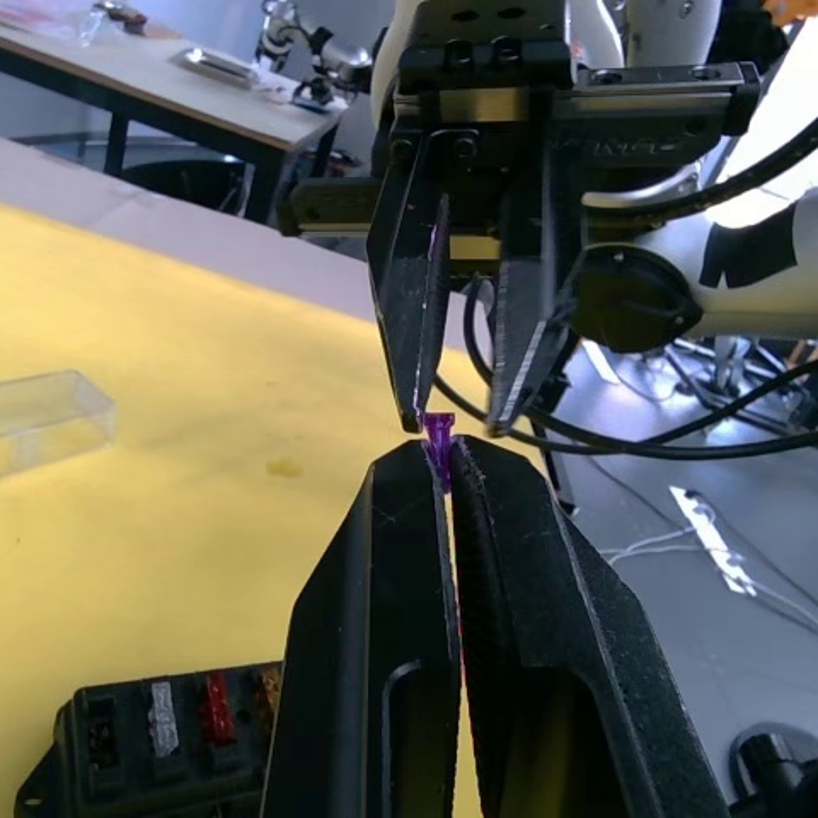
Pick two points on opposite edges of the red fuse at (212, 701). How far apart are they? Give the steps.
Actual span ≈ 2.2 cm
Opposite edges: (207, 673), (222, 745)
Span in pixels = √((222 - 207)² + (745 - 673)²) = 74 px
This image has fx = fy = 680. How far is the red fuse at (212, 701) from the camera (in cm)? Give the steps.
Distance from the camera = focal length · actual span / span in pixels = 680 · 2.2 / 74 = 20.2 cm
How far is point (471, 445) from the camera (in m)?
0.093
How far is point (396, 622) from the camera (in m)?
0.062
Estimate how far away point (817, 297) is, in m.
0.275
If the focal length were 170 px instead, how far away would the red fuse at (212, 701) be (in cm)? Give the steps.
Distance from the camera = focal length · actual span / span in pixels = 170 · 2.2 / 74 = 5.1 cm
